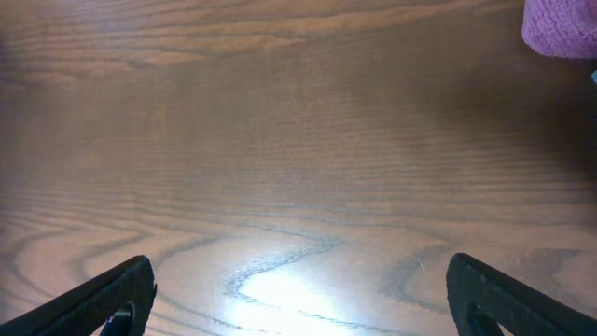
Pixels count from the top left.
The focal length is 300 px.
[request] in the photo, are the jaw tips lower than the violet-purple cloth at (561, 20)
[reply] yes
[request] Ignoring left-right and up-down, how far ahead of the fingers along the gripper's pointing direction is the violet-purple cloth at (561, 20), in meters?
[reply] 0.149 meters
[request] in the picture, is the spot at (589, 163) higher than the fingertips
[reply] yes
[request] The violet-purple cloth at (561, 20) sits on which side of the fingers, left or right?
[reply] right
